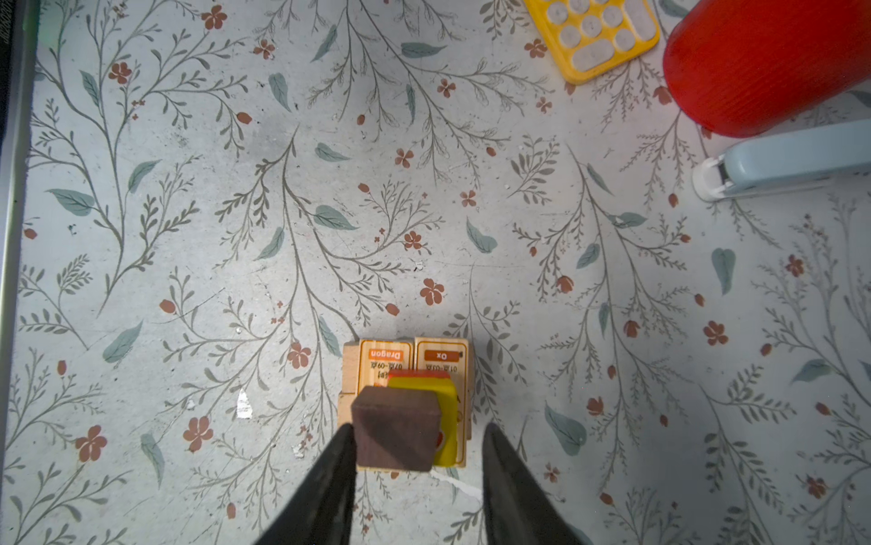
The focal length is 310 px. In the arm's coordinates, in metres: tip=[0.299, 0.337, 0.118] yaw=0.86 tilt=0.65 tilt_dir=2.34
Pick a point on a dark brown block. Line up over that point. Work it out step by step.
Dark brown block: pixel (394, 415)
Spot straight below the gripper: (414, 430)
Error right in the picture ≈ -0.007 m
Error up in the picture ≈ 0.005 m
Picture right, in the arm's axes = (cos(yaw), sin(yaw)) = (cos(0.86), sin(0.86)) = (0.652, 0.758)
Picture up, in the arm's axes = (-sin(yaw), cos(yaw)) = (-0.758, 0.652)
Move = error right × picture right + error up × picture up = -0.007 × (0.652, 0.758) + 0.005 × (-0.758, 0.652) = (-0.008, -0.002) m
Goal = tip + move = (0.299, 0.337) + (-0.008, -0.002) = (0.291, 0.335) m
Length of the move = √((-0.008)² + (-0.002)²) = 0.008 m
Already lined up (within 0.02 m)? 0.008 < 0.02, so yes
